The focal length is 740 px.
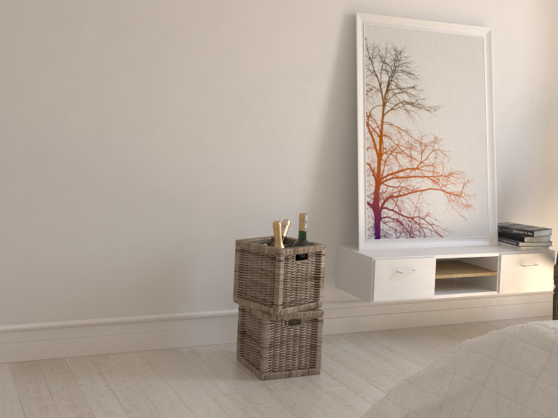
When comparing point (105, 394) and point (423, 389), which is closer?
point (423, 389)

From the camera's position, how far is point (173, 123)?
3303 mm

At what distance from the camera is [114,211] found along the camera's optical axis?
3.24m

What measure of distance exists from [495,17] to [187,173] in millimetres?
1936

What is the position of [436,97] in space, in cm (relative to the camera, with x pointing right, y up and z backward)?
(81, 58, -382)

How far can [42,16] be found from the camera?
3.00 metres

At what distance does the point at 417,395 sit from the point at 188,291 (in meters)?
1.41

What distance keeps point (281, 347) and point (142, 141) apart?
107cm

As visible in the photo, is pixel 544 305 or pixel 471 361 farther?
pixel 544 305

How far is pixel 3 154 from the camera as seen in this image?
9.88 ft

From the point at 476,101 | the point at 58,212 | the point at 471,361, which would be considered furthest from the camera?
the point at 476,101

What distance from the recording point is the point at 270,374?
3.10 metres

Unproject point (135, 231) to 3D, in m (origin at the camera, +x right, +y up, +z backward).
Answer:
(-0.64, -0.10, -3.30)

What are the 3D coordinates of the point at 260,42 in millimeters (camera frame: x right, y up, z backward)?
(-88, 784, -3431)

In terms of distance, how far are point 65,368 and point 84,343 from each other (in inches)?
7.1

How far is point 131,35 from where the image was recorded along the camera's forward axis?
3.17 m

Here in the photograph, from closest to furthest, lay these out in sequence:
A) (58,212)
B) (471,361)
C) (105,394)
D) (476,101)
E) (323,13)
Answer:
1. (471,361)
2. (105,394)
3. (58,212)
4. (323,13)
5. (476,101)

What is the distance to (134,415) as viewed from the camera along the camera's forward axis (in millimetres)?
2670

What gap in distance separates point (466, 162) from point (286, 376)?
60.5 inches

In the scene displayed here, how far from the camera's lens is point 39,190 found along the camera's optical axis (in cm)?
309

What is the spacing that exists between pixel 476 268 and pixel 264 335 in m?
1.35

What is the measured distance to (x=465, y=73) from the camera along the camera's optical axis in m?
3.90

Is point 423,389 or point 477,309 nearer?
point 423,389
